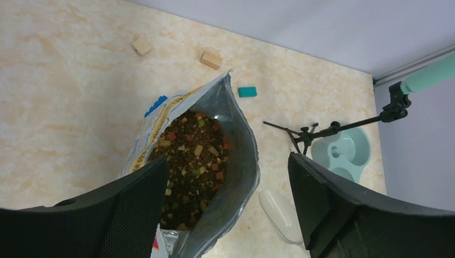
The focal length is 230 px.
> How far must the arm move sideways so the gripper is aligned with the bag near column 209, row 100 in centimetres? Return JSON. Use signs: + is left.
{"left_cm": 3.1}
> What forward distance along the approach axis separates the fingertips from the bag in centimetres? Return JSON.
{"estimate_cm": 15.7}
